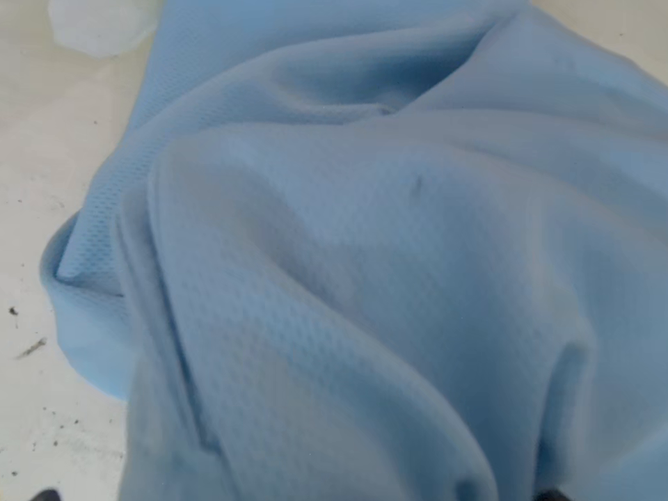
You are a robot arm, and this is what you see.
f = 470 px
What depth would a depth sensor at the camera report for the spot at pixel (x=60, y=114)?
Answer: It's roughly 0.167 m from the lens.
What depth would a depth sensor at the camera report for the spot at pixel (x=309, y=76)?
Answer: It's roughly 0.144 m from the lens.
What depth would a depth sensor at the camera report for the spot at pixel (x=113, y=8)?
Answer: It's roughly 0.173 m from the lens.
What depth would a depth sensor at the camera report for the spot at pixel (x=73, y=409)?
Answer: It's roughly 0.168 m from the lens.
